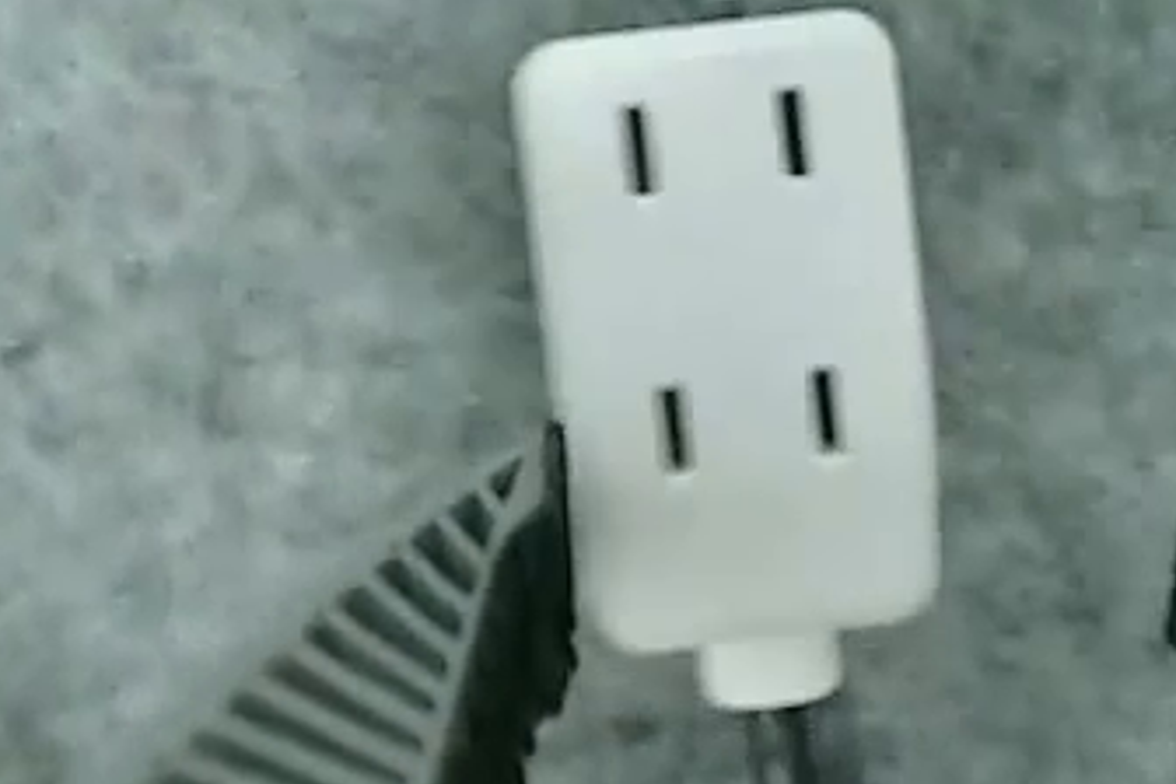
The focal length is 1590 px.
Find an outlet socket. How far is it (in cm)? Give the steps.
Position in the image: (722, 320)
Edge pixels: (698, 27), (773, 705)
Size in the image = sqrt((773 - 698)**2 + (705 - 27)**2) = 682 px
Actual size ~ 5.7 cm
Distance from the camera = focal length * actual size / size in the image = 1590 * 5.7 / 682 = 13.3 cm
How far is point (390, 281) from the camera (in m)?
0.132
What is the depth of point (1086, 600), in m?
0.150
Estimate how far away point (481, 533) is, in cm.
10.9
